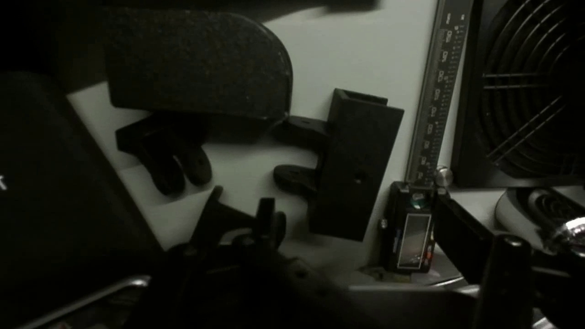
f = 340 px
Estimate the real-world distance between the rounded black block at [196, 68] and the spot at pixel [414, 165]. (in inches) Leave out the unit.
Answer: 5.4
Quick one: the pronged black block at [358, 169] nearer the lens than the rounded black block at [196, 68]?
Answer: No
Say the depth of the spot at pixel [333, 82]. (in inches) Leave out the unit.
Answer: 7.5
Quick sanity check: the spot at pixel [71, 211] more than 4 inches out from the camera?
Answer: Yes
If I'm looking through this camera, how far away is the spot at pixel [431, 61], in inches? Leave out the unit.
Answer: 7.2
